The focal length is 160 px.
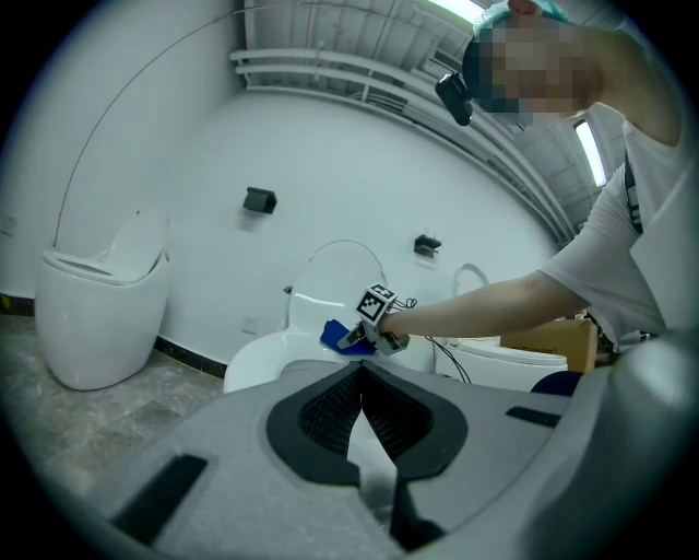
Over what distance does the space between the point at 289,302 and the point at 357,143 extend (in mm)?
1377

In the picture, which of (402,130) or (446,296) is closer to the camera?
(446,296)

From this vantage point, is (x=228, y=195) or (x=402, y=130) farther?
(x=402, y=130)

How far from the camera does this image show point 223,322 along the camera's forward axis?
75.8 centimetres

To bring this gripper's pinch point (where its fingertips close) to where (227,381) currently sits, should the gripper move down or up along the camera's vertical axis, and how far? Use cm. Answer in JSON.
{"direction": "down", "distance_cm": 6.5}

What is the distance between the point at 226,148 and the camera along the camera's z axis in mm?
898

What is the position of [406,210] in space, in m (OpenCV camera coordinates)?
(0.381, -0.505, 1.133)

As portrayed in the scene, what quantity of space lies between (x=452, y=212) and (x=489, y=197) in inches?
33.12

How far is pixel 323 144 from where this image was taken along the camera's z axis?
3.533 ft

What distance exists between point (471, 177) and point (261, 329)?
2.385 meters

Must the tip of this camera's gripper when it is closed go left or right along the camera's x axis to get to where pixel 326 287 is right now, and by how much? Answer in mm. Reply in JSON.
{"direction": "left", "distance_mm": 113}

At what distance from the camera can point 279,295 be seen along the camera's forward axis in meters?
0.851

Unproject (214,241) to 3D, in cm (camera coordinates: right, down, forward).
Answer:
(-84.2, -22.9, 80.6)

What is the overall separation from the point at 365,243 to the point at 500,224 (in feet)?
5.495

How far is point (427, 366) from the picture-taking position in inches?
38.11

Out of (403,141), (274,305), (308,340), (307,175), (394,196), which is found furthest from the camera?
(403,141)

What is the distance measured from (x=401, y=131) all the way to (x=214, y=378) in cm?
249.5

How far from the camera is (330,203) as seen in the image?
1.003m

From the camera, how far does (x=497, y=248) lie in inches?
53.28

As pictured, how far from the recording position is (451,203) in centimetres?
127.4

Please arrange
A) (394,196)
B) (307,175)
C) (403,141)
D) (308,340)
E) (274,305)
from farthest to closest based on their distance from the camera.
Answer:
(403,141)
(394,196)
(307,175)
(274,305)
(308,340)

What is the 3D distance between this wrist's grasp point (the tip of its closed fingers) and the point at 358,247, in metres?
0.602

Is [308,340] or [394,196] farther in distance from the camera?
[394,196]

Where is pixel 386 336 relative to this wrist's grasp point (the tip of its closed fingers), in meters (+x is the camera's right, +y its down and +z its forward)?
(0.065, 0.080, 0.261)

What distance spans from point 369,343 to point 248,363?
286 millimetres

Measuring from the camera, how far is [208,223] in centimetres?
80.7

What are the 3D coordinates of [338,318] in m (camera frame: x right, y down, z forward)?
(-0.059, 0.139, 0.570)
